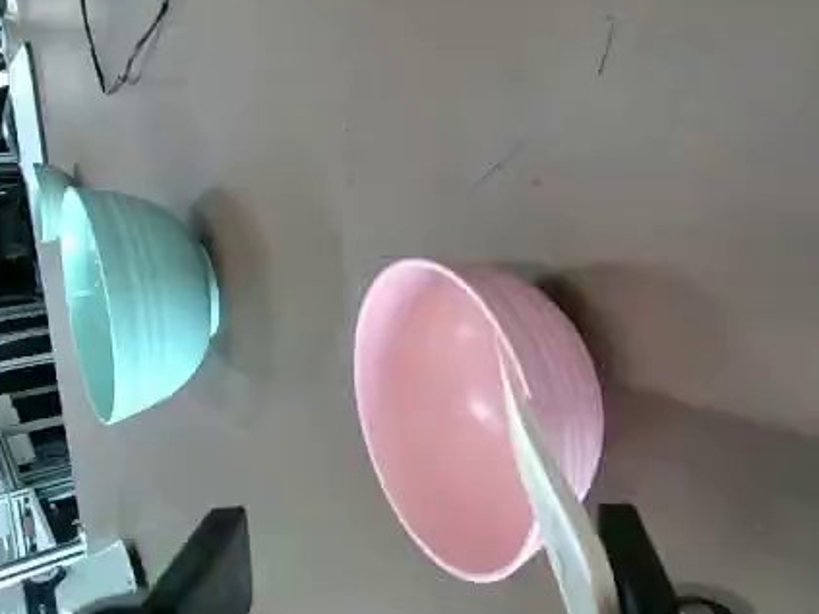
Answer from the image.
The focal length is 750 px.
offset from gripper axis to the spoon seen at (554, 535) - right: 2.8 cm, down: 1.0 cm
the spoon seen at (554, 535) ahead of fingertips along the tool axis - 1.4 cm
